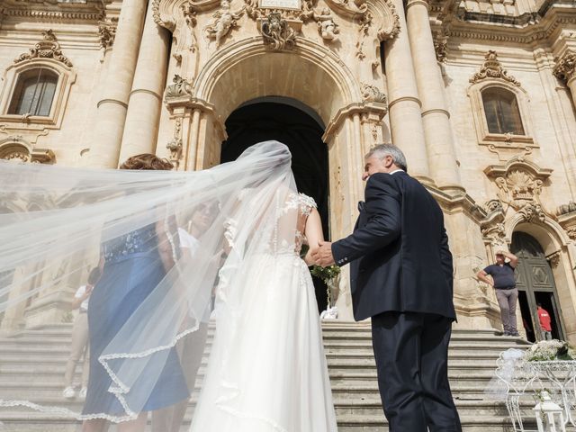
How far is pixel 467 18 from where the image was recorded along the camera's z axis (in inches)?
598

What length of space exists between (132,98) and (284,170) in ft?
27.2

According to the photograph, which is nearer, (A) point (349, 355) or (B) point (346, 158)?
(A) point (349, 355)

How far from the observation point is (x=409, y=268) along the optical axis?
9.12 ft

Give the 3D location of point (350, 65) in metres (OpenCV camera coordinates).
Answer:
(1.62, -3.90, 11.23)

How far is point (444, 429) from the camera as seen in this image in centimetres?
249

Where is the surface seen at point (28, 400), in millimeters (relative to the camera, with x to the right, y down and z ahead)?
(-1275, 908, 2135)

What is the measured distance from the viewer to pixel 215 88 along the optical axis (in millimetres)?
10859

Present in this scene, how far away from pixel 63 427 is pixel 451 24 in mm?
16265

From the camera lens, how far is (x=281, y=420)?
2.34 m

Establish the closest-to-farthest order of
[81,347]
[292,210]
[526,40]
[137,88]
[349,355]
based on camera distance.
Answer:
[81,347]
[292,210]
[349,355]
[137,88]
[526,40]

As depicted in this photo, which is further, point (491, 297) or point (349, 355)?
point (491, 297)

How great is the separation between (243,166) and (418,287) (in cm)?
150

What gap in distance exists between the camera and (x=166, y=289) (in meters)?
2.58

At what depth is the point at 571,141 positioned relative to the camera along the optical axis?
1327 centimetres

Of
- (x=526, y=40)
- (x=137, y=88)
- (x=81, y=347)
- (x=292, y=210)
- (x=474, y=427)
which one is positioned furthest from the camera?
(x=526, y=40)

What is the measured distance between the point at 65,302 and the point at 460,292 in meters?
9.04

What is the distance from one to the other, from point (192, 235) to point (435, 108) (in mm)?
10325

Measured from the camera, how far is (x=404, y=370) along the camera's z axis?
8.43ft

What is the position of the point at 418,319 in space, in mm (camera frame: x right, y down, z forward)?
(811, 648, 2709)

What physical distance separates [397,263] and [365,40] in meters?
10.1

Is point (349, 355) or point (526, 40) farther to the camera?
point (526, 40)

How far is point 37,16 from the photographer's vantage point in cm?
1415
